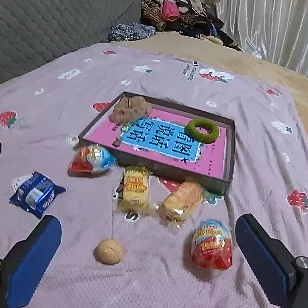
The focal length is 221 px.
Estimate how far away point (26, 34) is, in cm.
70.3
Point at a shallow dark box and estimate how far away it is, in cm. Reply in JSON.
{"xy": [229, 150], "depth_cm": 47.0}
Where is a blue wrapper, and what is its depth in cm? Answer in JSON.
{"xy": [37, 194], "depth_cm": 30.9}
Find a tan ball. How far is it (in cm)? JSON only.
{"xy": [108, 251], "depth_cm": 25.2}
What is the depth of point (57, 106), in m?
0.544
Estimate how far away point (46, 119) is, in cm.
49.6
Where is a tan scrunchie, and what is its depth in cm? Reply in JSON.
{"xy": [130, 109], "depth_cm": 51.5}
